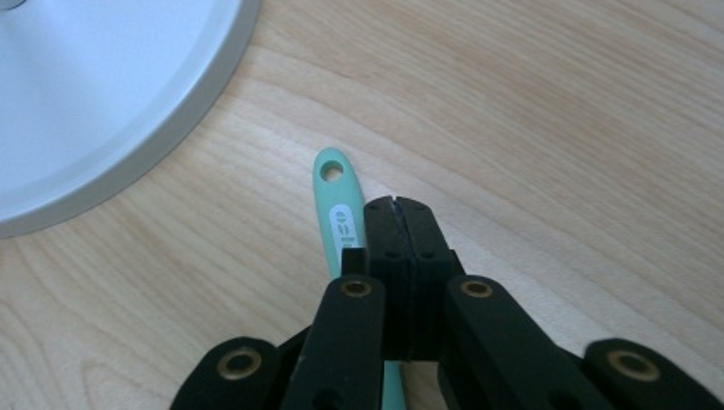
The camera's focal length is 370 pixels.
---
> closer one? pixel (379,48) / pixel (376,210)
pixel (376,210)
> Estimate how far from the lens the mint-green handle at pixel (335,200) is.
109 mm
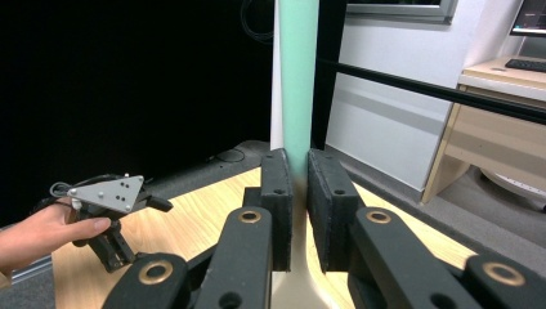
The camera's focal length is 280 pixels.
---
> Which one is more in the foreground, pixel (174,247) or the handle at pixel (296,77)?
the handle at pixel (296,77)
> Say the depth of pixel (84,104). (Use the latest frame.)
1212 mm
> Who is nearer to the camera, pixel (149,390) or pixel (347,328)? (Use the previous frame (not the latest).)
pixel (347,328)
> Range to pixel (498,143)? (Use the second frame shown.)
1223 mm
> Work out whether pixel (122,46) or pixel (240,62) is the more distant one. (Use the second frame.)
pixel (240,62)
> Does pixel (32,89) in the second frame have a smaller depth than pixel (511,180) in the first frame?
no
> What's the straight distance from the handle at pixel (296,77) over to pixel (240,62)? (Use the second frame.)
1626 mm
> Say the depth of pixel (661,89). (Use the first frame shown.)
121 mm
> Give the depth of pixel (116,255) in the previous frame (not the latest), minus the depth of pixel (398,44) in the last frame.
-1274 mm
